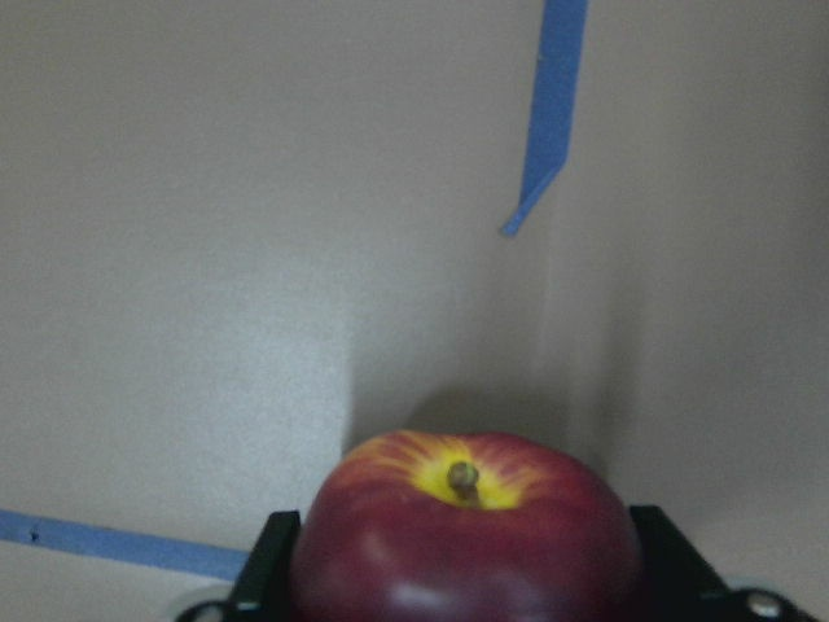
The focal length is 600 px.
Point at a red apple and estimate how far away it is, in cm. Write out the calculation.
Pixel: (430, 528)
Edge pixels: (303, 526), (634, 526)
Apparent size = 634 − 303 = 331 px
Real size ≈ 7.5 cm
Depth = focal length × real size ÷ apparent size = 600 × 7.5 ÷ 331 = 13.6 cm
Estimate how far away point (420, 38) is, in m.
0.14
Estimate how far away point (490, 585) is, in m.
0.12
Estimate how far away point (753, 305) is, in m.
0.14
